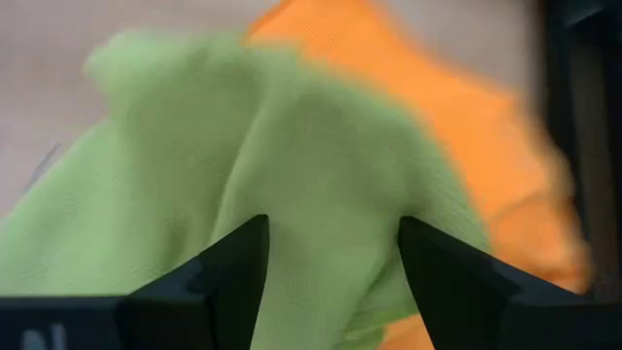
The off-center distance of the green towel at pixel 154,181 from the gripper centerline is 0.080m left.
The forward offset of the green towel at pixel 154,181 from the gripper's fingertips along the gripper's axis is 0.033m.
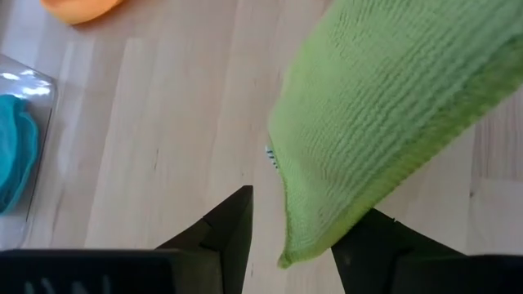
The off-center distance of the blue towel at pixel 19,129 from the gripper centerline is 0.311m left.
The forward offset of the blue towel at pixel 19,129 from the gripper's fingertips along the gripper's axis is 0.213m.
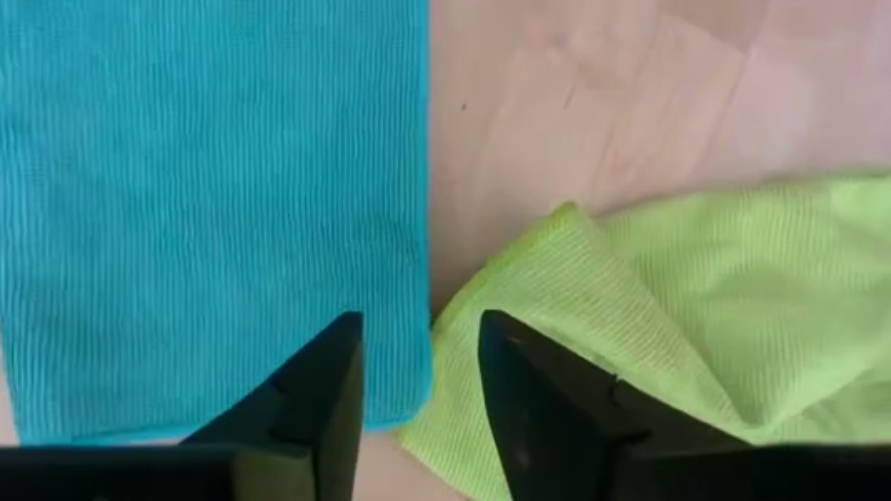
The off-center distance of the blue towel at pixel 204,79 from the gripper centerline is 0.067m left.
The forward offset of the blue towel at pixel 204,79 from the gripper's fingertips along the gripper's axis is 0.095m.
